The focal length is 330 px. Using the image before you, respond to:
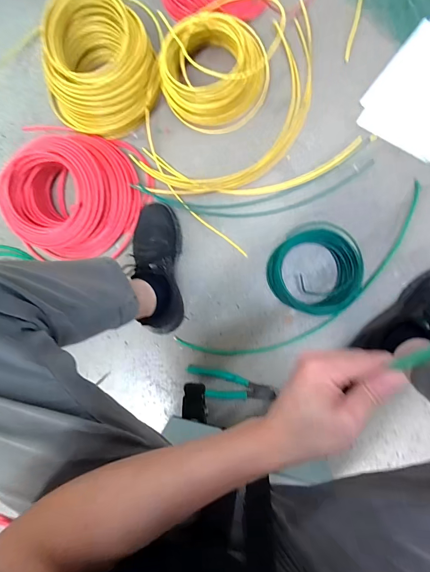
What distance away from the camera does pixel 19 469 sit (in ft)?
1.022

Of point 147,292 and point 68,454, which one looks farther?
point 147,292

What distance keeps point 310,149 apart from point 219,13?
307mm

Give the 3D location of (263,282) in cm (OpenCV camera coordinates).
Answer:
(10.6, -0.8, 73.4)

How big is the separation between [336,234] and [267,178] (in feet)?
0.648

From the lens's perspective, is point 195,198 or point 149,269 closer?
point 149,269

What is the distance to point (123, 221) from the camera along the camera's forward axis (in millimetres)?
737

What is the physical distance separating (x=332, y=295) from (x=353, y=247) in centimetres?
11.9

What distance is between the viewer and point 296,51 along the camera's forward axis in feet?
2.333

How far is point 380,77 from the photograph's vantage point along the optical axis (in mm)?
705

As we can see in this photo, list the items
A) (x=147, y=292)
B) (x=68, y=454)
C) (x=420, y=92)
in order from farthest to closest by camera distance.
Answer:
(x=420, y=92) → (x=147, y=292) → (x=68, y=454)

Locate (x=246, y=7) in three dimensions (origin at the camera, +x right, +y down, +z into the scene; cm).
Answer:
(6.5, -57.9, 70.0)

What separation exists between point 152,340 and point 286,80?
25.00 inches

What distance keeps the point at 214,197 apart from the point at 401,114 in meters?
0.422

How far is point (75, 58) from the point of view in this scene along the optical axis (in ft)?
2.433

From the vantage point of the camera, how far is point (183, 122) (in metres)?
0.739

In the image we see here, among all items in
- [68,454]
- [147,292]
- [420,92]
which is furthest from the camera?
[420,92]

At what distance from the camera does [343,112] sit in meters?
0.718

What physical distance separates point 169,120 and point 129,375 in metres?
0.580

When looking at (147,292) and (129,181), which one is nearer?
(147,292)

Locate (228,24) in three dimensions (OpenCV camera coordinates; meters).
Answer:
(0.026, -0.486, 0.625)

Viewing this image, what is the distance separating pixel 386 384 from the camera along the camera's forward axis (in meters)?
0.271

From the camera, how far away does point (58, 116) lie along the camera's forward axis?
0.761 meters
